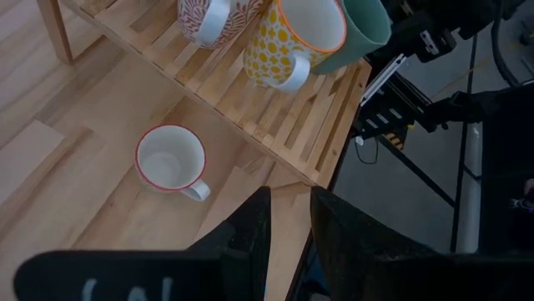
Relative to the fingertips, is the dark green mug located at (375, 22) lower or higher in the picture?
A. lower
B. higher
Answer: B
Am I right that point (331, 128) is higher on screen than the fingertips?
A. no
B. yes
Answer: B
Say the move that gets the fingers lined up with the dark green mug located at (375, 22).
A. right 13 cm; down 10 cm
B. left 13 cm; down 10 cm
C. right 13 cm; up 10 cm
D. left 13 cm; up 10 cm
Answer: C
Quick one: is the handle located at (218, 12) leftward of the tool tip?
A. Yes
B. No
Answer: A
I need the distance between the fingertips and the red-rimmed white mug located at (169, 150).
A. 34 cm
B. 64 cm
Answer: A
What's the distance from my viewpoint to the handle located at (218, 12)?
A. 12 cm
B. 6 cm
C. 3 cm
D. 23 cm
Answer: D
